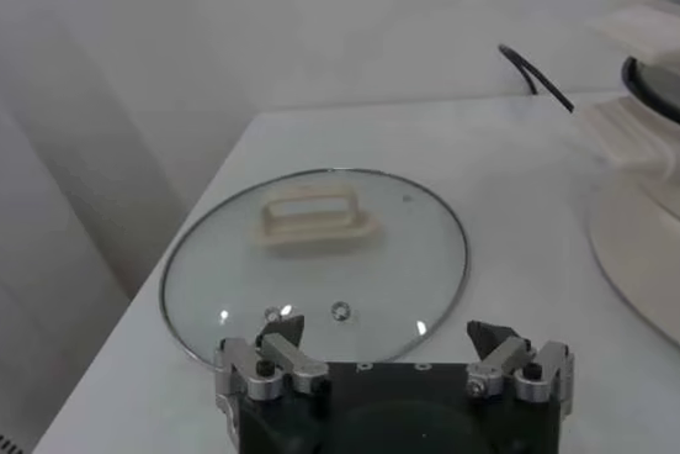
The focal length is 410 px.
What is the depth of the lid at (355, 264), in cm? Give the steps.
Actual size ≈ 27.3 cm
Edges: (166, 269), (467, 262)
Apparent size = sqrt((467 - 166)^2 + (269 - 262)^2) = 301 px
Depth = focal length * actual size / apparent size = 410 * 27.3 / 301 = 37.2 cm
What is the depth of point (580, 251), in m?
0.359
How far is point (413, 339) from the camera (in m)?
0.294
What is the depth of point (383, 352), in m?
0.288
